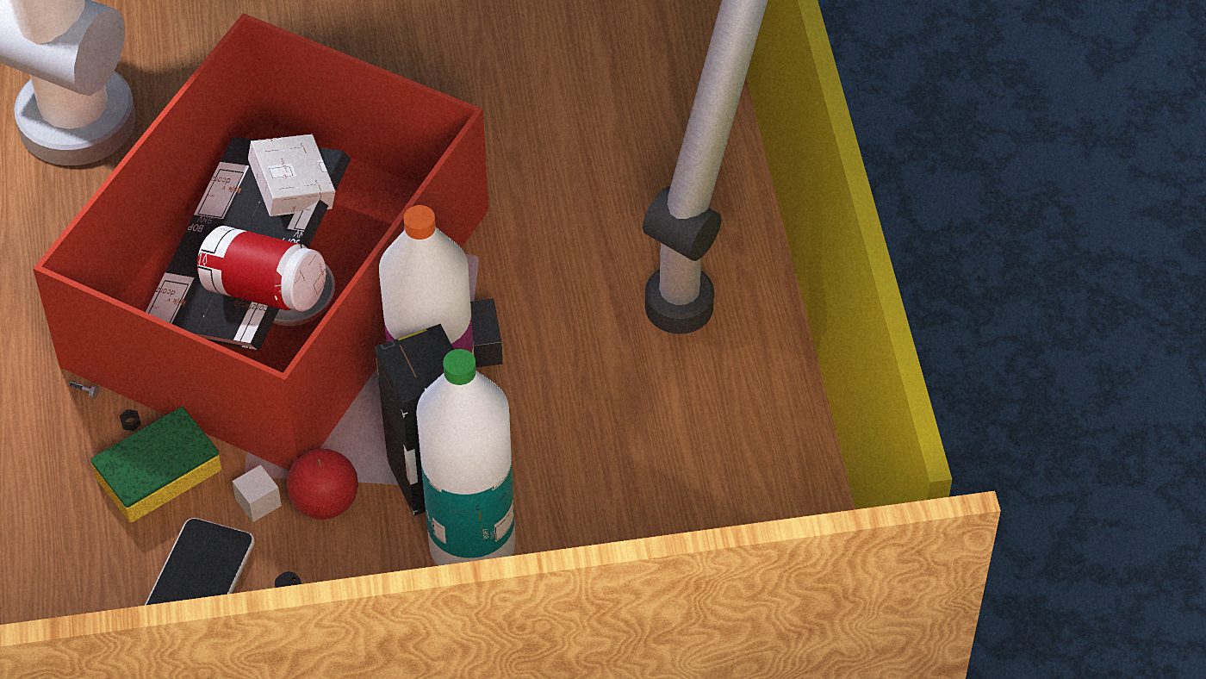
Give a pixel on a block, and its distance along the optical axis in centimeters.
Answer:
(486, 333), 292.1 centimeters

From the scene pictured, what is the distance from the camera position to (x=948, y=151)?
14.036 feet

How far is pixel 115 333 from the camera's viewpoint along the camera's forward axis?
9.272 feet

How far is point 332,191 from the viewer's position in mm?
2920

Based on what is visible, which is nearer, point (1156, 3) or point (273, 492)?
point (273, 492)

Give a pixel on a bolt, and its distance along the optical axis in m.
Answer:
(89, 389), 2.916 m

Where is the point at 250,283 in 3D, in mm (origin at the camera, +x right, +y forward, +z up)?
(-363, 2844, 57)

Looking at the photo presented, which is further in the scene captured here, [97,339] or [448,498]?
[97,339]

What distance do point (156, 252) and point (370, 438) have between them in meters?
0.35

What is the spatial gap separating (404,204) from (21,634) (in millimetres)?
976

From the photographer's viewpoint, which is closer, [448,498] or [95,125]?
[448,498]

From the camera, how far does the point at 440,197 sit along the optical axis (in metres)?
2.92

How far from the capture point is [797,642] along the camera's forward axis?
7.880ft

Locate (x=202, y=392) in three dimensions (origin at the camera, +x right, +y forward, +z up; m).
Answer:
(-0.410, 2.830, -0.054)

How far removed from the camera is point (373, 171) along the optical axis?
3102mm

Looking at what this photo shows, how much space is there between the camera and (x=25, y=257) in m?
3.04

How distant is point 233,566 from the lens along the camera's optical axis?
9.146 ft

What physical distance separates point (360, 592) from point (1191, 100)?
2455 mm

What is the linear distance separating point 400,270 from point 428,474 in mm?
201
